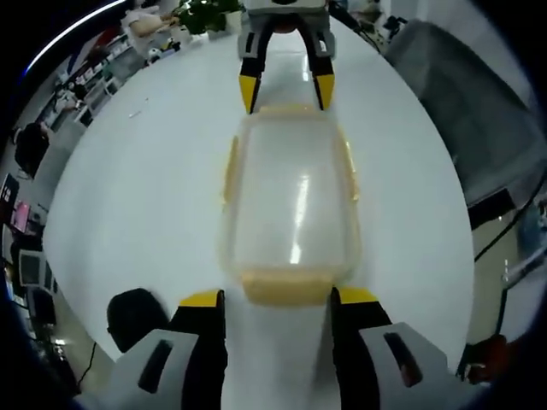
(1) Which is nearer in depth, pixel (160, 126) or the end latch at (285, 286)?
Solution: The end latch at (285, 286)
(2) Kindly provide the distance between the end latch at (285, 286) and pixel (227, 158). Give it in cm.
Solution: 13.7 cm
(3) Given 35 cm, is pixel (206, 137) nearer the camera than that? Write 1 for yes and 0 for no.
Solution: 1
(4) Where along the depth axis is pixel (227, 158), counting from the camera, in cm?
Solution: 18.3 cm
